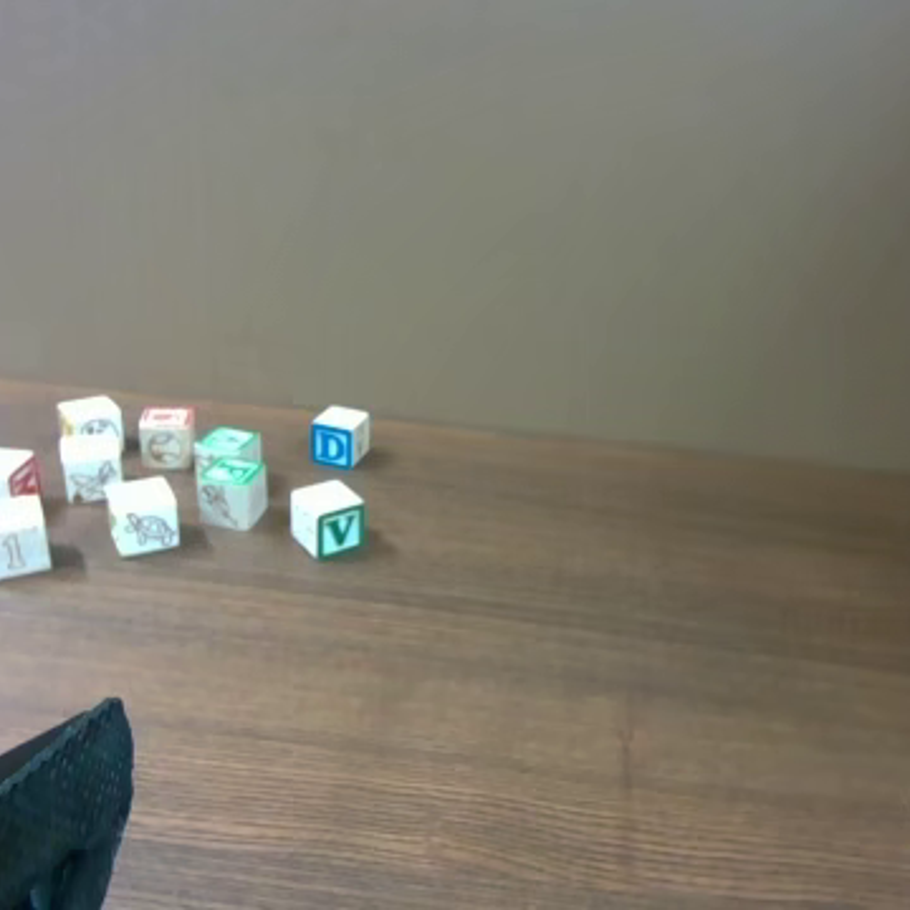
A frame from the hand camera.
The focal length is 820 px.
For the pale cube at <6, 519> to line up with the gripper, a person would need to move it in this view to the right.
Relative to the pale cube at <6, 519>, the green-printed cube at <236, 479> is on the right in the image.
